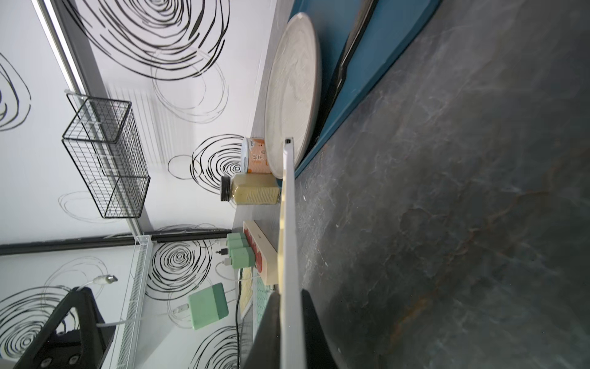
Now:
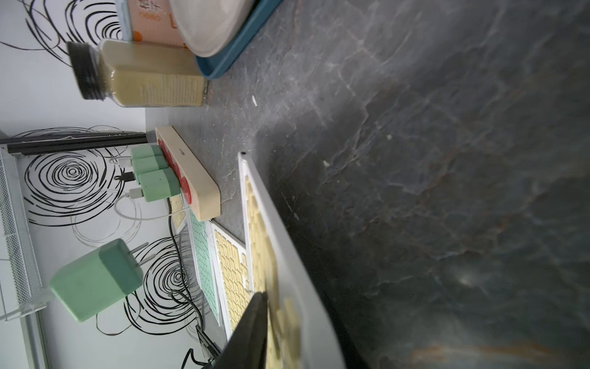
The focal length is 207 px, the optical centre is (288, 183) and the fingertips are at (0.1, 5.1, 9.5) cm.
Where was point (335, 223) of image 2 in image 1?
[344, 260]
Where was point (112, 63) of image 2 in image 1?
[237, 183]
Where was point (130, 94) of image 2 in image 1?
[241, 198]
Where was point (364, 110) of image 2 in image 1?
[347, 197]
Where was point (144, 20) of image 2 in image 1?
[254, 163]
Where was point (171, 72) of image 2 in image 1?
[263, 186]
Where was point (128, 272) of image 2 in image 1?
[223, 301]
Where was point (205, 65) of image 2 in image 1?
[280, 182]
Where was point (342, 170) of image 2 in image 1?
[343, 227]
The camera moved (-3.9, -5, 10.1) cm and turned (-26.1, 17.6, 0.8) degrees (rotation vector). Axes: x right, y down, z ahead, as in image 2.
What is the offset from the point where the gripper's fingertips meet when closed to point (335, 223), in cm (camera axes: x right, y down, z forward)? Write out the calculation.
Match in image 1: (344, 260)
Lens distortion: small, but non-square pixels can throw off triangulation
Depth: about 11.9 cm
Right of the camera: about 2.7 cm
Down from the camera: about 2.1 cm
From the fingertips = (right, down, depth) - fingertips = (2.7, 2.1, 11.9) - (0.1, 5.1, 9.5) = (2.6, -3.0, 2.4) cm
Between the fingers? no
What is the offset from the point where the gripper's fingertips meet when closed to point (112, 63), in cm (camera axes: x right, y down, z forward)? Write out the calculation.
Match in image 1: (237, 183)
Lens distortion: small
Without the rotation = (237, 183) rotated by (26.1, -17.6, -0.8) degrees = (148, 74)
Parallax in x = 148 - 112 = 36 px
Pixels from centre = 148 - 288 = -140 px
Depth = (focal length * move right - pixels from centre * move ahead) / parallax = (207 * (-3.9) - (-140) * 10.1) / 36 = (-807.3 - (-1414)) / 36 = 606.7 / 36 = 16.9 cm
Right of the camera: about -14.5 cm
Down from the camera: about -9.2 cm
From the fingertips = (right, down, depth) - fingertips = (-14.5, -9.2, 16.9) - (0.1, 5.1, 9.5) = (-14.6, -14.3, 7.4) cm
Between the fingers? no
